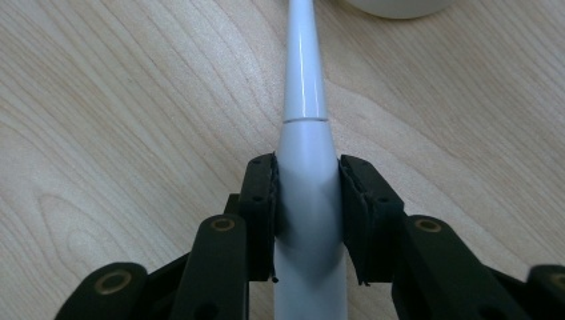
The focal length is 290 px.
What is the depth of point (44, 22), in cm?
12.2
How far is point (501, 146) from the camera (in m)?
0.113
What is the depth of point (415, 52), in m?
0.116
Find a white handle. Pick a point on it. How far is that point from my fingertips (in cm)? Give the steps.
Where the fingertips would meet: pixel (304, 176), depth ≈ 11.2 cm
White handle: pixel (305, 200), depth ≈ 8.6 cm
Forward = object depth - fingertip depth = 8.6 - 11.2 = -2.6 cm
Right of the fingertips ≈ -0.2 cm
Down from the fingertips ≈ 0.6 cm
Distance = √(forward² + right² + down²) = √((-2.6)² + (-0.2)² + 0.6²) = 2.7 cm
